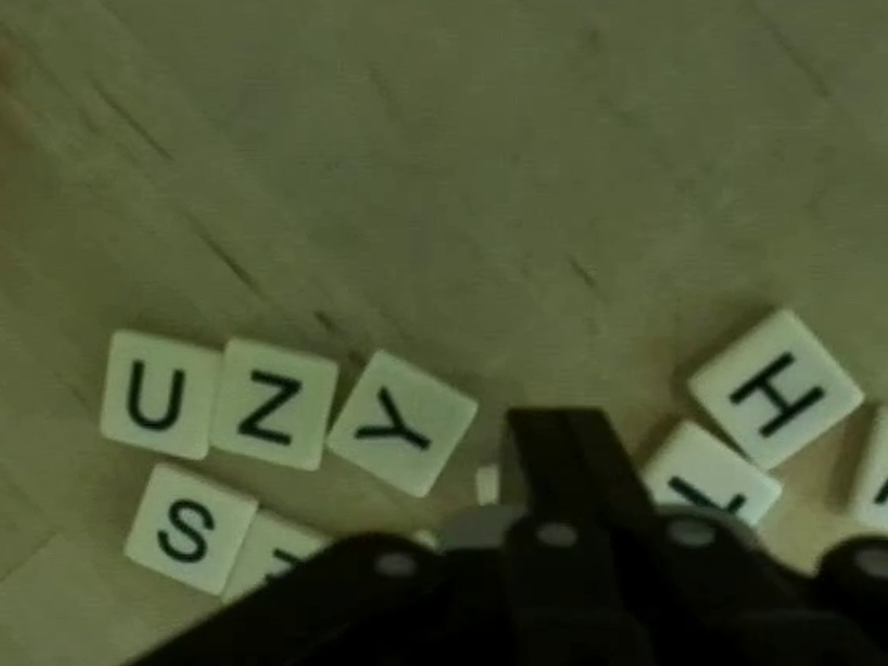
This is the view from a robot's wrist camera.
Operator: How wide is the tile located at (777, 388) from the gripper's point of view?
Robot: 1.9 cm.
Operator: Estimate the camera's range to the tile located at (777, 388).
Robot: 17.4 cm.
